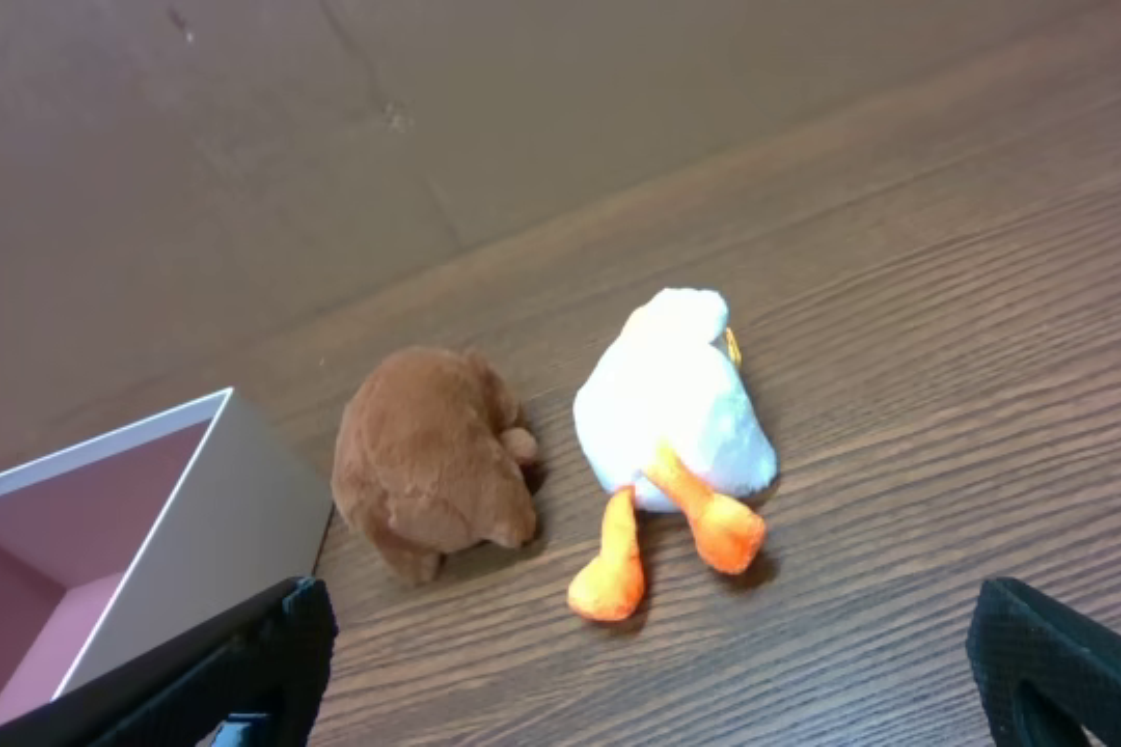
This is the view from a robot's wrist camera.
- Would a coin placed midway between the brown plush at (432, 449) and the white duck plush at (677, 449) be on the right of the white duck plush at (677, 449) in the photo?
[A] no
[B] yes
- [A] no
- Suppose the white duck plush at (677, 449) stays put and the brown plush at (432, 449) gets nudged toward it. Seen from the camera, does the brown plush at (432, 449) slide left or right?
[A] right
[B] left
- [A] right
